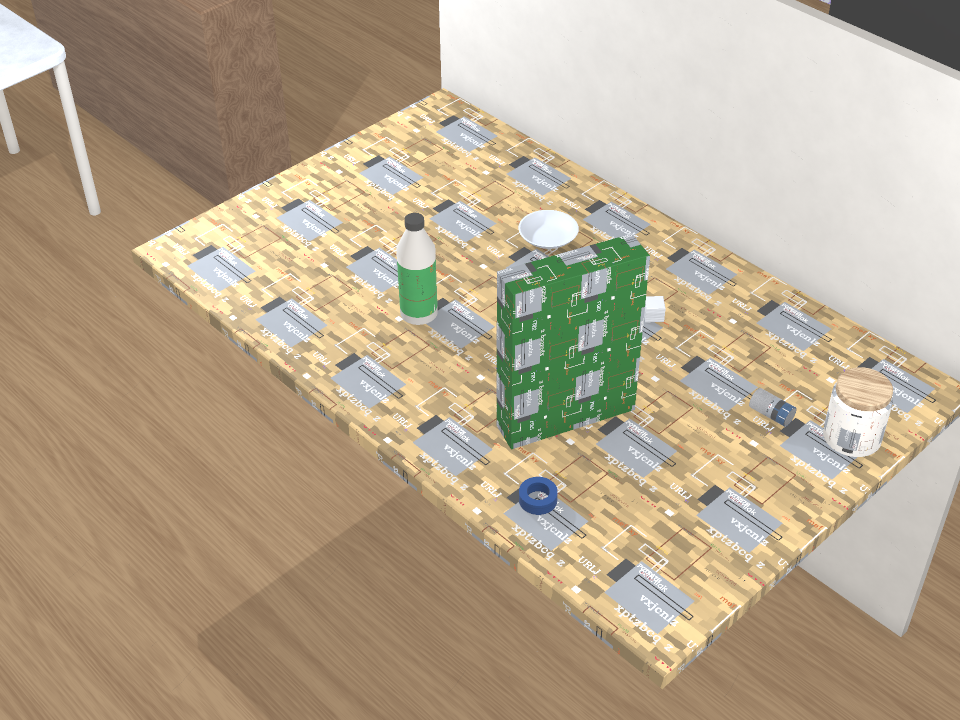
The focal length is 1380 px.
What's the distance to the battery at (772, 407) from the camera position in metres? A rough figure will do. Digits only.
2.0
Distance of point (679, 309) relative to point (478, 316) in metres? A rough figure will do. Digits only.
0.3
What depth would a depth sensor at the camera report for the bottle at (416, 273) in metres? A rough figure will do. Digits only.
2.1
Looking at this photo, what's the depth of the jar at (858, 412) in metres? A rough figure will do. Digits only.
1.9
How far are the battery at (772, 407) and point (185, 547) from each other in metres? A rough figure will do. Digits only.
1.2
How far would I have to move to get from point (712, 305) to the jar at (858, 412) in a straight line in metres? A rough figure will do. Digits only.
0.4
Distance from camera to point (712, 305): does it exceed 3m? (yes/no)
no
